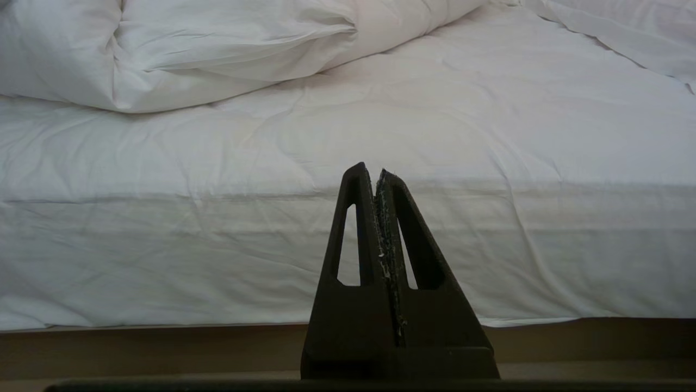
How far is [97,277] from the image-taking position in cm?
45.6

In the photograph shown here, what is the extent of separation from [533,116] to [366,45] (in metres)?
0.32

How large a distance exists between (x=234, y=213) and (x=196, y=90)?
185 mm

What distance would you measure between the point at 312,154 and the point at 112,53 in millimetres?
273

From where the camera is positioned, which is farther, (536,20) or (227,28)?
(536,20)

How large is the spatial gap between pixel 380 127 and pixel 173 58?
269 millimetres

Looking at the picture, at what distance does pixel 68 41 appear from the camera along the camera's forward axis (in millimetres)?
398

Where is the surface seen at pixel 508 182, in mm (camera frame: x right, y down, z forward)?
(180, -17, 393)

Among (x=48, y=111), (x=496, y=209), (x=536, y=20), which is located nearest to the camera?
(x=496, y=209)

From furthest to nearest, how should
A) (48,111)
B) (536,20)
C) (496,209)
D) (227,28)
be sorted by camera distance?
(536,20)
(48,111)
(227,28)
(496,209)

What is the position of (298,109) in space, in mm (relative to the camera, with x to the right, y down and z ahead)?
(-70, -124, 495)

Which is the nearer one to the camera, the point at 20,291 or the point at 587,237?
the point at 587,237

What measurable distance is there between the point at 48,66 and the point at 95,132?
0.09m

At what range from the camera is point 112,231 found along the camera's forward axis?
0.42 m

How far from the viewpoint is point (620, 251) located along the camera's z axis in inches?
17.26

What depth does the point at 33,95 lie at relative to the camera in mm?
493

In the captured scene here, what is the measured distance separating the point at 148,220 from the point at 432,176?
13.18 inches

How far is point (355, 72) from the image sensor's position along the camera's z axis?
0.61 m

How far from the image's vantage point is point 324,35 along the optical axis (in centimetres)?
46.6

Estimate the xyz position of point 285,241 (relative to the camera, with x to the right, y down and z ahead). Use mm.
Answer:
(-74, 52, 419)

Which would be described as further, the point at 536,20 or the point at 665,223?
the point at 536,20

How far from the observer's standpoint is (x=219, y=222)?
1.344ft

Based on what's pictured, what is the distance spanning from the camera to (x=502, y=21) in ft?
2.94
